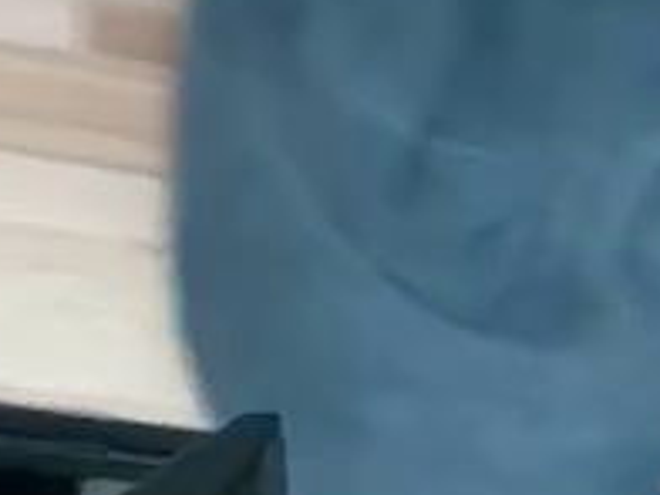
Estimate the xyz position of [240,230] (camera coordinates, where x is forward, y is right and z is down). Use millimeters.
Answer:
(246, -19, -4)

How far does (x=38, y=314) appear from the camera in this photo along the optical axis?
28.1cm

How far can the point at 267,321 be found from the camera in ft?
0.813

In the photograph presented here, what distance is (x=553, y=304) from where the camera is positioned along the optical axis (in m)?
0.222

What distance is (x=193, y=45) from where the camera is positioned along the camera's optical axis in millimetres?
241

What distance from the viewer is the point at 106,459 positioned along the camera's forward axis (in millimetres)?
296

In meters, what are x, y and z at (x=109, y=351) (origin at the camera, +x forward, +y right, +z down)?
(0.285, -0.054, 0.027)

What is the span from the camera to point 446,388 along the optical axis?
234 millimetres

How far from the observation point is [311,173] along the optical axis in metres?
0.231

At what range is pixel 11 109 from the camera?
0.257 meters

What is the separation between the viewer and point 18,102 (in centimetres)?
25.6

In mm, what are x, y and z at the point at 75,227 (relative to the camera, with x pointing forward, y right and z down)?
(270, -59, -5)
